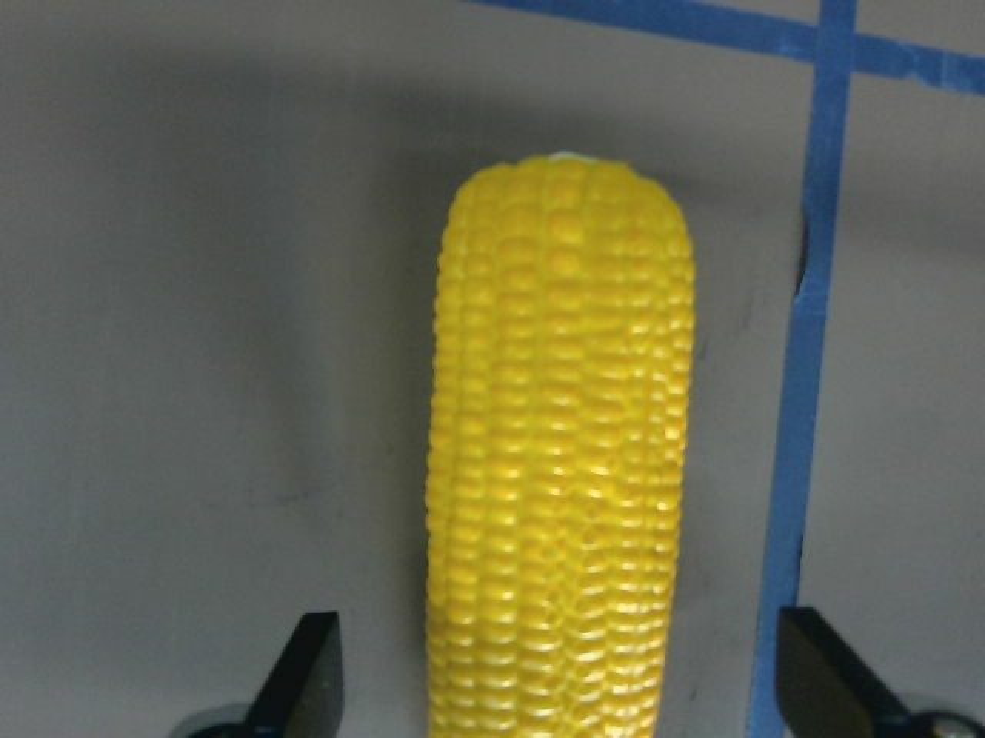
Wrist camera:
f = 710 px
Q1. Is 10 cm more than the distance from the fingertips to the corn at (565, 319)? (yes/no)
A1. Yes.

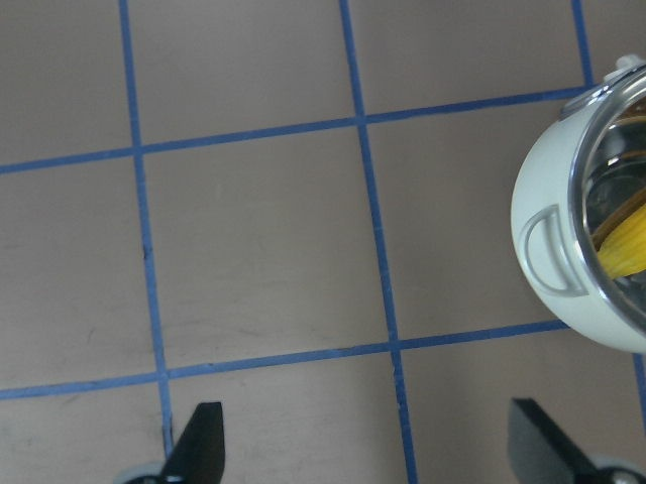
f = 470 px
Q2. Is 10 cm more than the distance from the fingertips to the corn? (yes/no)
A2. No.

